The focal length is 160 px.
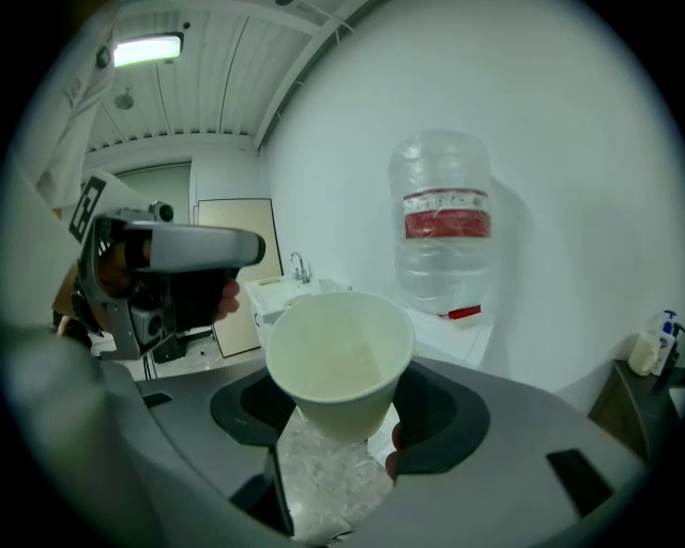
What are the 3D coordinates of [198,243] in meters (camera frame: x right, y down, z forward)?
(-0.087, -0.018, 0.077)

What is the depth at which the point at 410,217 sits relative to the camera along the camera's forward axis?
0.330 meters

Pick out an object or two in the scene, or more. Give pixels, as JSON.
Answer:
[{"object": "cup", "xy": [340, 359]}]

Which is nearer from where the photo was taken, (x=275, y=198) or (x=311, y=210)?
(x=311, y=210)

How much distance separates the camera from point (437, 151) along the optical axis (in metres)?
0.270

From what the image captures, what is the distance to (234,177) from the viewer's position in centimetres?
174.3

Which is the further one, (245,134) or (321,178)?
(245,134)

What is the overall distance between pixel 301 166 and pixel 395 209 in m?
1.132

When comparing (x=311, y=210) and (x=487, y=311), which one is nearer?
(x=487, y=311)

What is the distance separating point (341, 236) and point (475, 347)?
801 millimetres

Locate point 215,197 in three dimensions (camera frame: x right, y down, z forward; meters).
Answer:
(-1.633, -0.962, 1.628)

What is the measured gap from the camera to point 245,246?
9.6 centimetres

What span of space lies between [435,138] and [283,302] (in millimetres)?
878

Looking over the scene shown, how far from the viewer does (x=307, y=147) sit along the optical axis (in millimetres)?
1034

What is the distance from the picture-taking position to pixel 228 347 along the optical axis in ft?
4.778

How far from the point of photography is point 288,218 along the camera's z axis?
4.785 ft

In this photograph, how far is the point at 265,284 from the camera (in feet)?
4.055

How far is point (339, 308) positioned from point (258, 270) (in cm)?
191.1
